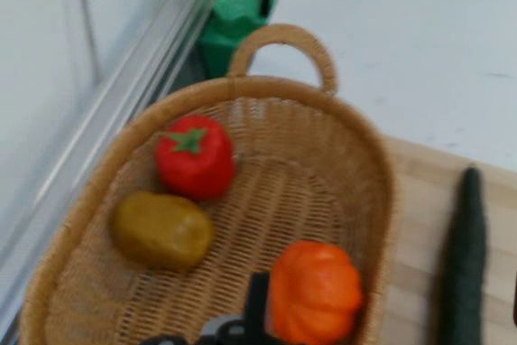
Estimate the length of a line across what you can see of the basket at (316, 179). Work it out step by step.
Real span ~ 27.4 cm
Edges: (56, 234), (397, 189)
Span in the image = sqrt((397 - 56)**2 + (234 - 189)**2) = 344 px
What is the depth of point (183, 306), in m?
0.467
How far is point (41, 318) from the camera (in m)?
0.413
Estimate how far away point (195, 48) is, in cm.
82.9
